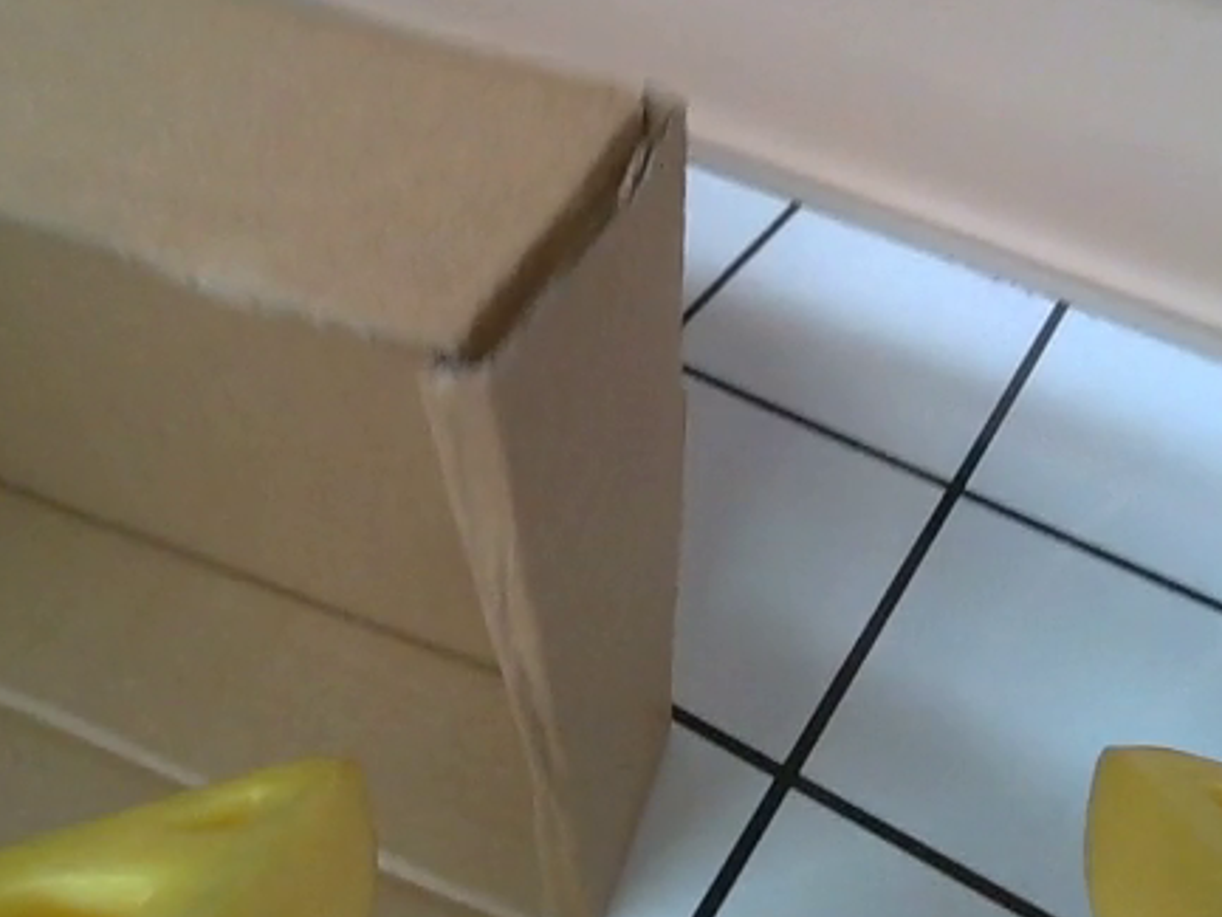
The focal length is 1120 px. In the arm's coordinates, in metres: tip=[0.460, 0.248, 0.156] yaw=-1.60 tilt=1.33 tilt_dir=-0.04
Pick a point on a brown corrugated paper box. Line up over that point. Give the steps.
Brown corrugated paper box: pixel (283, 557)
Going straight down, the gripper lands: below the image
Gap right in the image: about -0.095 m
Gap up in the image: about 0.125 m
Image right, in the arm's axes = (cos(yaw), sin(yaw)) = (cos(-1.60), sin(-1.60)) = (-0.029, -1.000)
Image up, in the arm's axes = (-sin(yaw), cos(yaw)) = (1.000, -0.029)
Move = gap right * image right + gap up * image up = -0.095 * (-0.029, -1.000) + 0.125 * (1.000, -0.029) = (0.128, 0.091) m
New position = tip + move = (0.460, 0.248) + (0.128, 0.091) = (0.588, 0.339) m
Length of the move = sqrt(0.128^2 + 0.091^2) = 0.157 m
Lined up before moving (within 0.02 m)? 0.157 >= 0.02, so no
